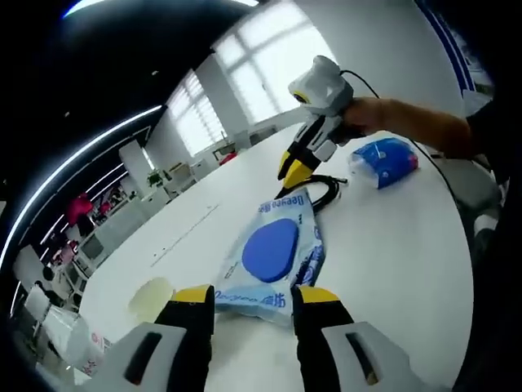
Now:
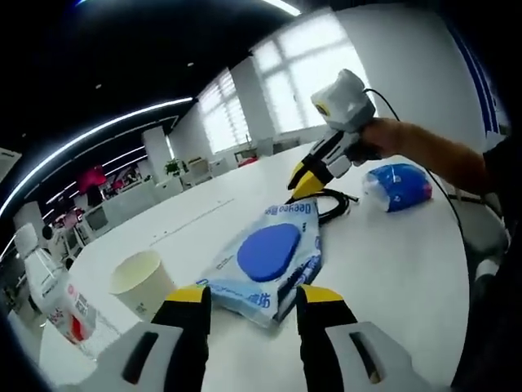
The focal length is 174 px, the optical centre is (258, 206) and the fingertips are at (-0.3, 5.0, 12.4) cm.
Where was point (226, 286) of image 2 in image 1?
[239, 294]
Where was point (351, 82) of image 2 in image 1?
[327, 67]
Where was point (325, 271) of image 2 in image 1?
[328, 261]
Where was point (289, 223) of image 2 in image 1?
[285, 218]
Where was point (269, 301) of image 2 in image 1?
[284, 300]
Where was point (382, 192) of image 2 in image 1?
[369, 170]
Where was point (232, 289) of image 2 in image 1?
[246, 296]
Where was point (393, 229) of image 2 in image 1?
[386, 205]
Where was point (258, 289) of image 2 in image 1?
[271, 291]
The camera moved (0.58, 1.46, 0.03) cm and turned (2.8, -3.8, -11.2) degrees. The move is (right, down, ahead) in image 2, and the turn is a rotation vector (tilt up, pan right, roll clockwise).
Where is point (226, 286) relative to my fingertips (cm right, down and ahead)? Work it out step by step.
Same point in image 1: (239, 294)
Lens distortion: too large to triangulate
Estimated depth ≈ 17.5 cm
Right of the camera ≈ -3.5 cm
Down from the camera ≈ 8.7 cm
From the fingertips = (right, down, depth) - fingertips = (-3.5, 8.7, 17.5) - (-0.3, 5.0, 12.4) = (-3.2, 3.7, 5.1) cm
Would closing now pinch that exact spot? no
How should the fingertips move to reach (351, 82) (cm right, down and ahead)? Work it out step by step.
Same point in image 1: (327, 67)
Lens distortion: too large to triangulate
Estimated depth ≈ 14.9 cm
Right of the camera ≈ 11.5 cm
Down from the camera ≈ -15.2 cm
From the fingertips = (right, down, depth) - fingertips = (11.5, -15.2, 14.9) - (-0.3, 5.0, 12.4) = (11.8, -20.2, 2.5) cm
Would closing now pinch that exact spot? no
